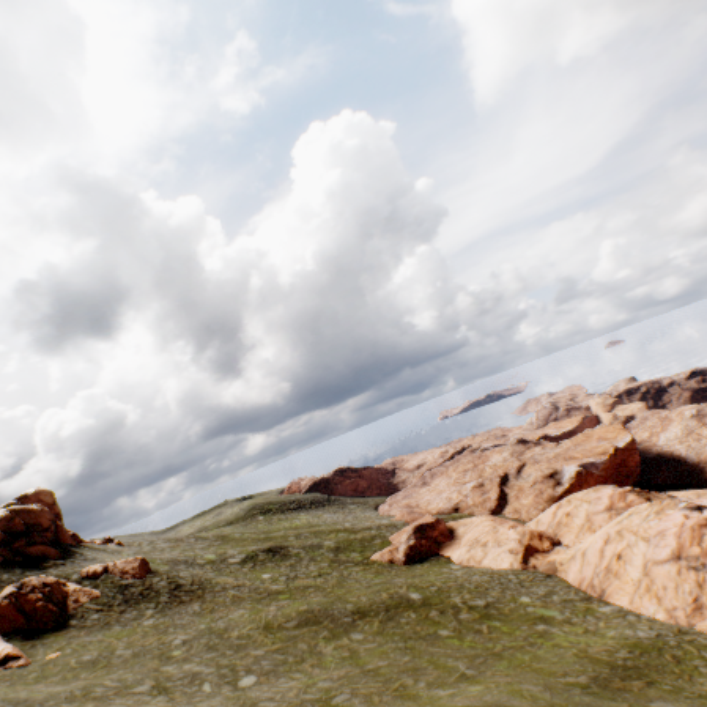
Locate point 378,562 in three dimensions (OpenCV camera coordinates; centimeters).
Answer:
(224, 2083, 4802)

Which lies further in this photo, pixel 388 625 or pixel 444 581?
pixel 444 581

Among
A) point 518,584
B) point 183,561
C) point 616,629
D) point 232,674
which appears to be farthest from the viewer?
point 183,561

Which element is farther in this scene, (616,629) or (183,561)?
(183,561)

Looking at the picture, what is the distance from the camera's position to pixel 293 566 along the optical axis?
46.2 m

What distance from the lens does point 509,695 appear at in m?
17.5

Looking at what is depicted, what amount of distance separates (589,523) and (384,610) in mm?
23574

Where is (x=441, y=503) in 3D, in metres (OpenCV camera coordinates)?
(12.40, 22.39, 73.16)

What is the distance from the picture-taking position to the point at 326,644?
27183 mm

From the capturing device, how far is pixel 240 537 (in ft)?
206

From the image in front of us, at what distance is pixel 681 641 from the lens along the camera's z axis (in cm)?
2552

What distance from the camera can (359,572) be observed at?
44815mm

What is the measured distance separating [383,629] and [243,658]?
28.3 feet

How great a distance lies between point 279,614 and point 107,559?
1992 cm

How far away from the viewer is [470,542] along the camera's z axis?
48.8 m

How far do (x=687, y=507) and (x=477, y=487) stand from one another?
4157cm

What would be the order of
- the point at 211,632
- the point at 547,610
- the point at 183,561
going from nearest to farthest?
the point at 211,632 → the point at 547,610 → the point at 183,561

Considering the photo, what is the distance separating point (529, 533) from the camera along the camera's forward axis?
4428 centimetres

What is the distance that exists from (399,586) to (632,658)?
53.8ft

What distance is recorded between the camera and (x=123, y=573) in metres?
37.2

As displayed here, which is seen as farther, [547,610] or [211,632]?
[547,610]

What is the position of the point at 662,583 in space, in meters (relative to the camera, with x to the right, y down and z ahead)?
(17.91, 13.80, 30.46)

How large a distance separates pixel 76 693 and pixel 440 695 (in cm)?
1553
